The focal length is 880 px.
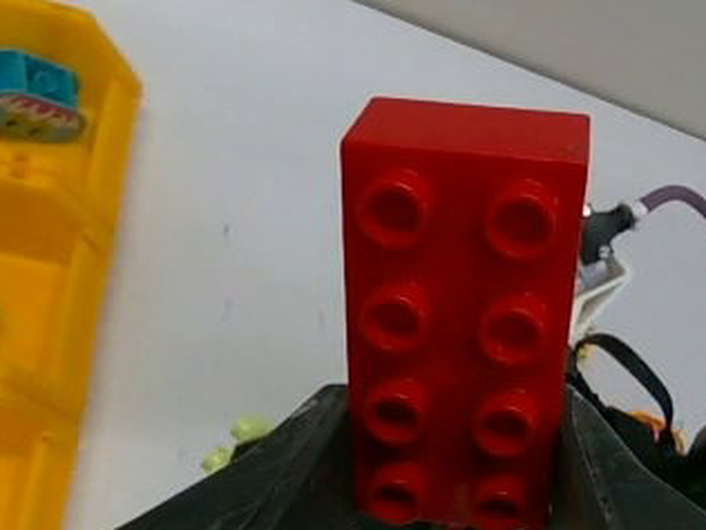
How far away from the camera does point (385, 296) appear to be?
0.117 m

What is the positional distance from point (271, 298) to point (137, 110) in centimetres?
15.0

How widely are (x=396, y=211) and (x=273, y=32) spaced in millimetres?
647

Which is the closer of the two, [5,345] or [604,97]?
[5,345]

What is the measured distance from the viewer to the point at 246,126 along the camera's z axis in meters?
0.674

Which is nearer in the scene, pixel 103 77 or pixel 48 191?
pixel 48 191

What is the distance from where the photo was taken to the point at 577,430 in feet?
0.385

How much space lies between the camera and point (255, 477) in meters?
0.103

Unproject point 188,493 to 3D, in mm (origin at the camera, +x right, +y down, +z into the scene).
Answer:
(-18, 25, 99)

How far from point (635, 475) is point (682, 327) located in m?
0.707

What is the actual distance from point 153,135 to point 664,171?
0.494 m

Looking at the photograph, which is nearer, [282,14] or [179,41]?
[179,41]

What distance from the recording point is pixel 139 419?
21.11 inches

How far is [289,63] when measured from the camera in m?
0.721

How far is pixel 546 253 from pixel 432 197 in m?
0.016

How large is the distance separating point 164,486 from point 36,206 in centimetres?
17.1

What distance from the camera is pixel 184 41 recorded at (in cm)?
69.0

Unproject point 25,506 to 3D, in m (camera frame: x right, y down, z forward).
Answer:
(-0.158, 0.119, 0.450)

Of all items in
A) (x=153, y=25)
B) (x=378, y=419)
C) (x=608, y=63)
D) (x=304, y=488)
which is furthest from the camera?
(x=608, y=63)

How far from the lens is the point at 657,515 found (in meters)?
0.086

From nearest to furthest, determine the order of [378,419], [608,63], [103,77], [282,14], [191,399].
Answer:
1. [378,419]
2. [191,399]
3. [103,77]
4. [282,14]
5. [608,63]

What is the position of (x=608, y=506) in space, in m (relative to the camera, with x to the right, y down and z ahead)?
(0.027, 0.025, 0.088)

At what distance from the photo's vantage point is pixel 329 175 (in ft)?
2.235
